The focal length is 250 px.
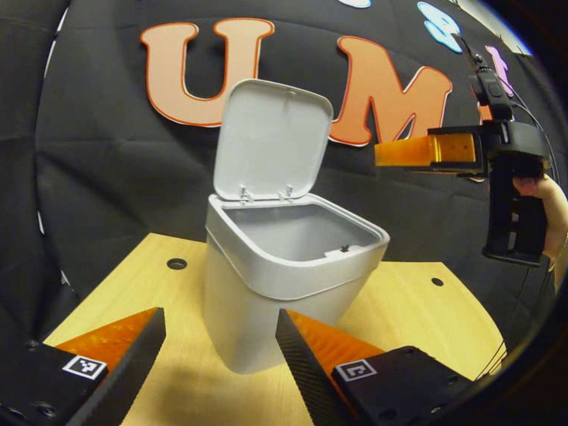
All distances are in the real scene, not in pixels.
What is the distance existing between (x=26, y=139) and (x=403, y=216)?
1.145 metres

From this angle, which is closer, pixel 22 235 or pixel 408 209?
pixel 22 235

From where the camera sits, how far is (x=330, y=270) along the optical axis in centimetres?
25.2

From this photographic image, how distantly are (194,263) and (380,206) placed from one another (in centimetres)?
57.9

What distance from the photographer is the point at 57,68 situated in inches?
11.57

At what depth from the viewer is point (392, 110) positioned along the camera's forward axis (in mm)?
523

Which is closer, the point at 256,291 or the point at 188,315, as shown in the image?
the point at 256,291

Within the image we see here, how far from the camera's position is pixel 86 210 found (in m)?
0.552

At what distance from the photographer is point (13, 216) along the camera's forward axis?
32.5 cm

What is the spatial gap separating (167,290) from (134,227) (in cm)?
30.5

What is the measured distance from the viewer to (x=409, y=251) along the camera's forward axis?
2.647 feet

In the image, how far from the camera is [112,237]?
0.646 metres

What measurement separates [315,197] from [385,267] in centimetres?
51.8

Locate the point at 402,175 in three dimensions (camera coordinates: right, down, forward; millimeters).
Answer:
(351, -114, 634)

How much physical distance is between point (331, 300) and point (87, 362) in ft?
0.941

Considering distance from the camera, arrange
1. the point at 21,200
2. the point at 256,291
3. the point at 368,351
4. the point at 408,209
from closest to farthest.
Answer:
the point at 368,351 < the point at 256,291 < the point at 21,200 < the point at 408,209

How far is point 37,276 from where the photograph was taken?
1.406 ft

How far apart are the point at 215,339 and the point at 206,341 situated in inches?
1.36

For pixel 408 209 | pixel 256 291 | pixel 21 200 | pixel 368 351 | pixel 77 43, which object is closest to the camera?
pixel 368 351

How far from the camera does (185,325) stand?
0.426 metres

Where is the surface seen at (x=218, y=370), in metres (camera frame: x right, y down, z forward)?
(-0.093, 0.329, 0.340)

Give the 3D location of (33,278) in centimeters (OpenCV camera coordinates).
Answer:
(-74.3, 25.7, 40.9)

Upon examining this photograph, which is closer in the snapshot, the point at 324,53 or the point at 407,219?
the point at 324,53
